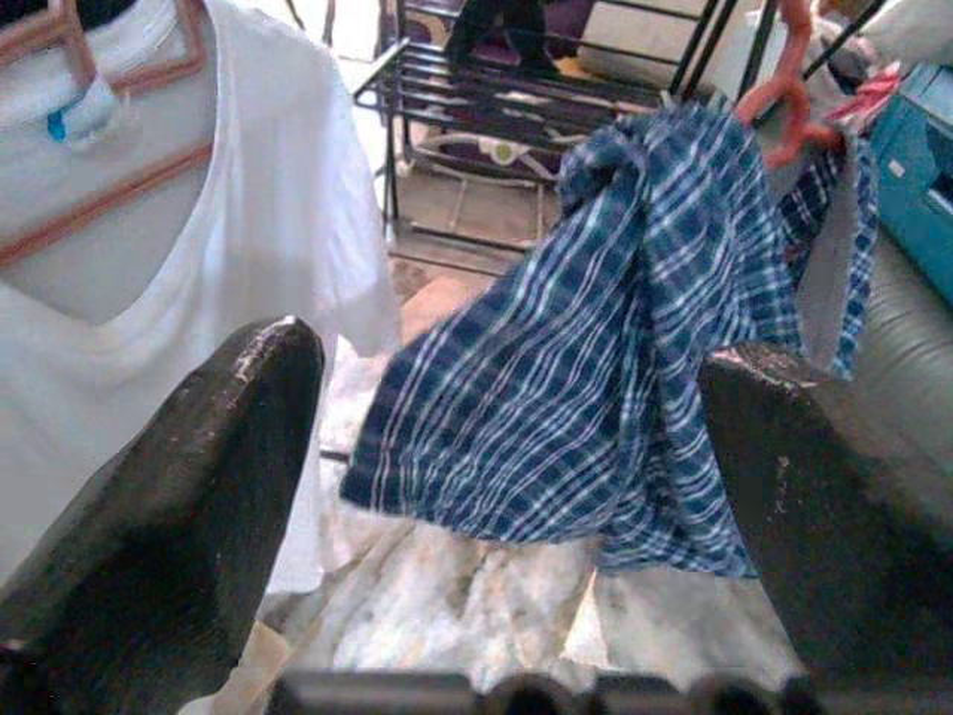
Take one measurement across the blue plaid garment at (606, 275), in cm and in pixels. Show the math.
Actual size ≈ 18.9 cm
Opposite edges: (545, 539), (643, 117)
Size in the image = √((643 − 545)² + (539 − 117)²) = 433 px
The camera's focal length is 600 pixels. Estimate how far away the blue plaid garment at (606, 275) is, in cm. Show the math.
Distance from the camera = focal length × actual size / size in the image = 600 × 18.9 / 433 = 26.2 cm
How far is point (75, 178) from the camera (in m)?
0.26
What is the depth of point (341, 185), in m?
0.50
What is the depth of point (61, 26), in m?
0.25
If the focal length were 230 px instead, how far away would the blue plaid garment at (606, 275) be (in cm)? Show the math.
Distance from the camera = focal length × actual size / size in the image = 230 × 18.9 / 433 = 10.0 cm
